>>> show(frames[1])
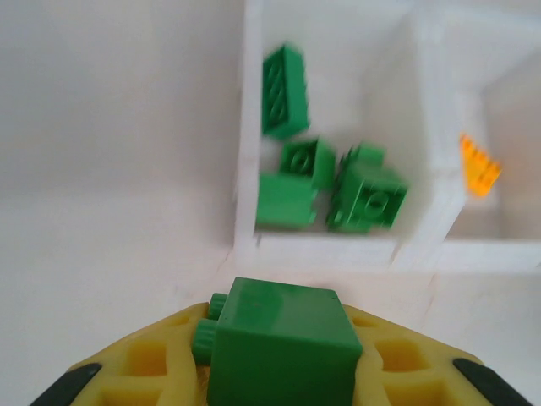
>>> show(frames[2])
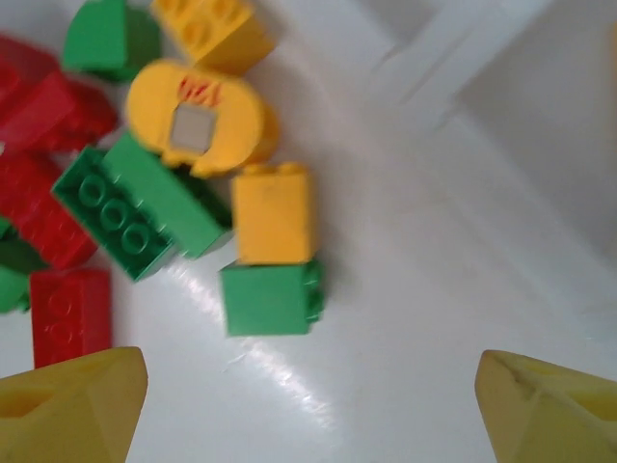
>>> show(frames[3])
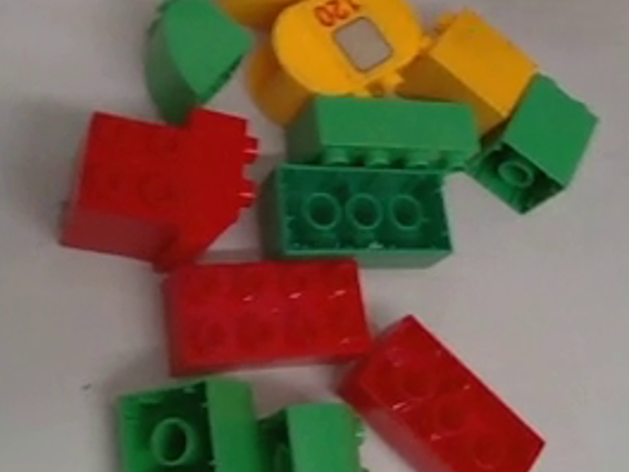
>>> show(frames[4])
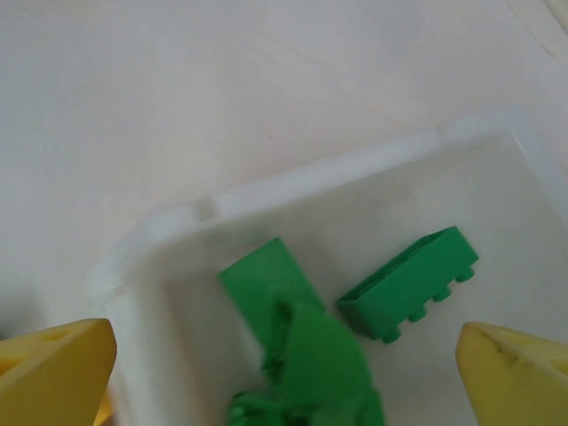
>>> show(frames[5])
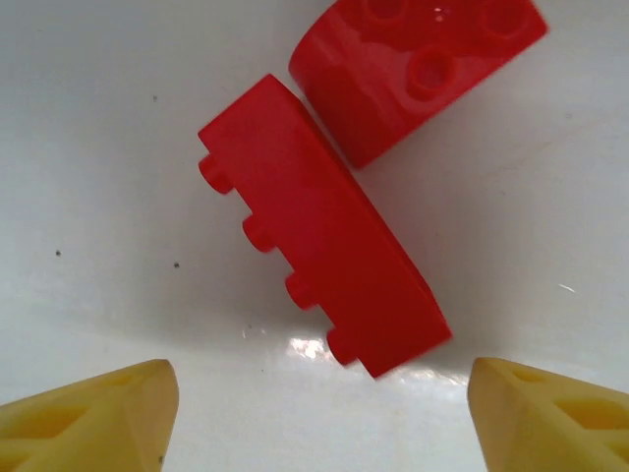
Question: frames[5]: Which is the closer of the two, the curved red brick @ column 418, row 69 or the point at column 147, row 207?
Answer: the curved red brick @ column 418, row 69

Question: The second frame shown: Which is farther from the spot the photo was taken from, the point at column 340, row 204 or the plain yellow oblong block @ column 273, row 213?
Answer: the point at column 340, row 204

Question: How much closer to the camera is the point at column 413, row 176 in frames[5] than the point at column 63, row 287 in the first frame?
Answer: 11.1 cm

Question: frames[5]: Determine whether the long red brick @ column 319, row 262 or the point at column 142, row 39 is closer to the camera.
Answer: the long red brick @ column 319, row 262

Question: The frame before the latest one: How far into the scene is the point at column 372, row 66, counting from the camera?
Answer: 22.0 cm

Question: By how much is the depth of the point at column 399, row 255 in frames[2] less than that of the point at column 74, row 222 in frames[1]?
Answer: 3.7 cm

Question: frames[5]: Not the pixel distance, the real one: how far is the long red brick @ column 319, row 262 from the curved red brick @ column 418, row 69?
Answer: 4.7 cm

